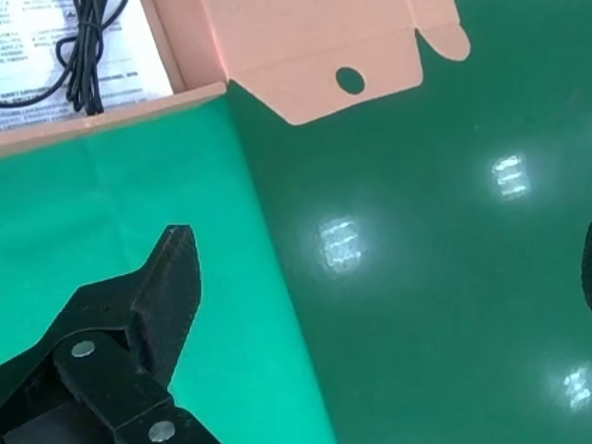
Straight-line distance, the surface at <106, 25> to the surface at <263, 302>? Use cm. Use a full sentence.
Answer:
The straight-line distance between the surface at <106, 25> and the surface at <263, 302> is 22.0 cm.
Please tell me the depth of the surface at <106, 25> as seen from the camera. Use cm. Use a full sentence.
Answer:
From the lens, the surface at <106, 25> is about 41.5 cm away.
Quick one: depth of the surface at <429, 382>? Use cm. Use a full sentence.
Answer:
The surface at <429, 382> lies at roughly 54.5 cm from the camera.
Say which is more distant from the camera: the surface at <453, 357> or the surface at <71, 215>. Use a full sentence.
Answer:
As for the surface at <453, 357> and the surface at <71, 215>, the farther away is the surface at <453, 357>.
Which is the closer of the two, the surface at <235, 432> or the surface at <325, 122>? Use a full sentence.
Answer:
Checking the surface at <235, 432> against the surface at <325, 122>, the one with less depth is the surface at <235, 432>.
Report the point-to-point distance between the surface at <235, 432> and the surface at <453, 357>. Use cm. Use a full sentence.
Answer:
The actual distance between the surface at <235, 432> and the surface at <453, 357> is close to 23.0 cm.
